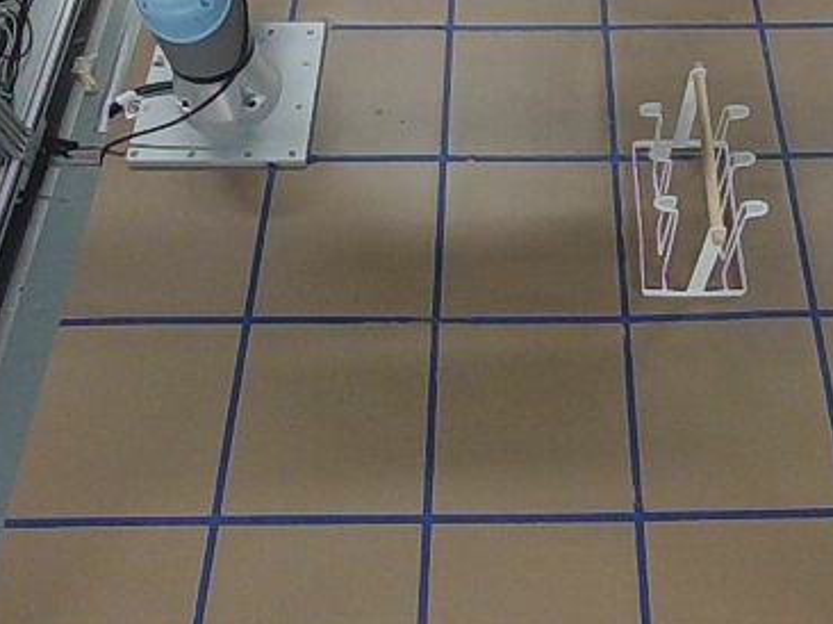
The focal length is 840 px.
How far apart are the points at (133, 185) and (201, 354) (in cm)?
27.8
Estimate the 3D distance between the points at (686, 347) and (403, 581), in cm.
42.6
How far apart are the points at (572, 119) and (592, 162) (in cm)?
7.9
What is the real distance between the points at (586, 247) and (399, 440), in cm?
34.0
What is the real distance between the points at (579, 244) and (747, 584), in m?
0.44
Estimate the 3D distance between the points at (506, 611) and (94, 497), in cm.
48.6
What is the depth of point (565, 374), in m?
1.03
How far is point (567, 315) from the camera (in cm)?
106.3
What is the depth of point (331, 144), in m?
1.20
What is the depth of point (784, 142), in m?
1.19
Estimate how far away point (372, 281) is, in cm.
109.0
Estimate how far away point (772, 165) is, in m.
1.17
